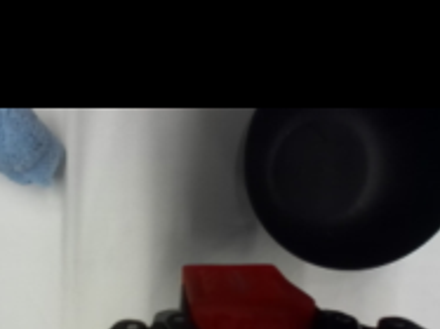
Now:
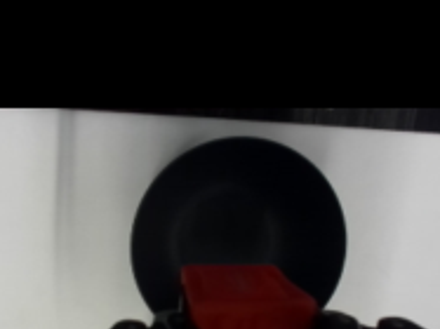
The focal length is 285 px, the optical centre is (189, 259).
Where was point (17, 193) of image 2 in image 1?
[106, 128]
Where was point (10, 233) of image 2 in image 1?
[99, 170]
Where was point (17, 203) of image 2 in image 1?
[106, 138]
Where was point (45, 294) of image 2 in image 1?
[134, 232]
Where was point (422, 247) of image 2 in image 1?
out of view
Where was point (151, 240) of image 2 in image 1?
[251, 164]
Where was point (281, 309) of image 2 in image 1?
on the gripper
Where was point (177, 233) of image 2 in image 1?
[270, 162]
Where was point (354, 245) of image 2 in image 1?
out of view
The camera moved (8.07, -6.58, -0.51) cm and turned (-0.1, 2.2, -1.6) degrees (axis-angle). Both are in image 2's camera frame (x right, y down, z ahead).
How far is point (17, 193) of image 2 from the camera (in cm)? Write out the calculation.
In image 1: (106, 128)
Lens distortion: small
Corrected for the turn = (106, 128) rotated by (0.1, -2.2, 1.6) degrees = (98, 123)
Shift in x = 98 − 17 = 81 px
Pixels from centre = 98 − 189 = -91 px
Depth = (focal length × move right − pixels from centre × move ahead) ÷ shift = (285 × 8.07 − (-91) × (-0.51)) ÷ 81 = (2299.95 − 46.41) ÷ 81 = 2253.54 ÷ 81 = 27.8 cm
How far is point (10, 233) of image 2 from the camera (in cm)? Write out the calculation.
In image 1: (99, 170)
Lens distortion: small
Corrected for the turn = (99, 170) rotated by (0.1, -2.2, 1.6) degrees = (89, 166)
Shift in x = 89 − 10 = 79 px
Pixels from centre = 89 − 189 = -100 px
Depth = (focal length × move right − pixels from centre × move ahead) ÷ shift = (285 × 8.07 − (-100) × (-0.51)) ÷ 79 = (2299.95 − 51) ÷ 79 = 2248.95 ÷ 79 = 28.5 cm
